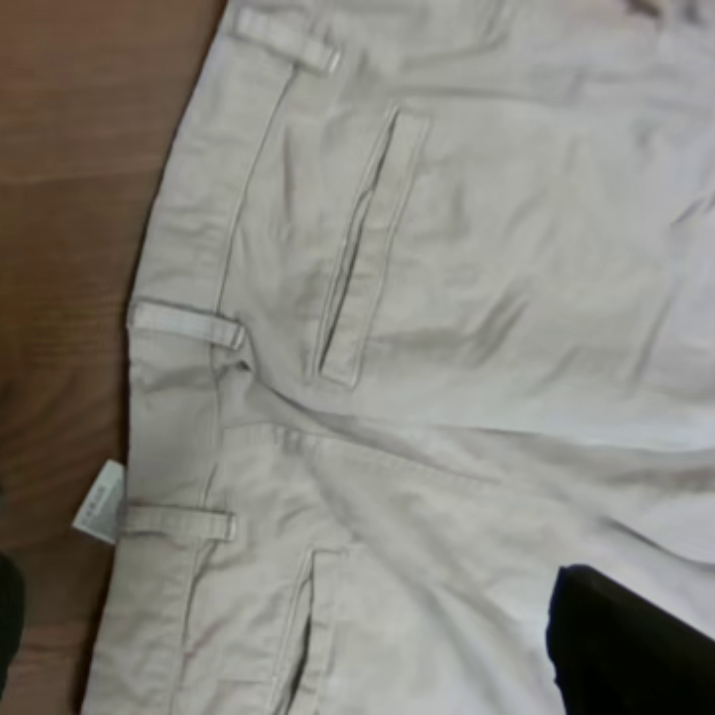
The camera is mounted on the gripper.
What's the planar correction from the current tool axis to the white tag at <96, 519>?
9.6 centimeters left / 13.8 centimeters down.

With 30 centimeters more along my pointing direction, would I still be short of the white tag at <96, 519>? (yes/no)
No.

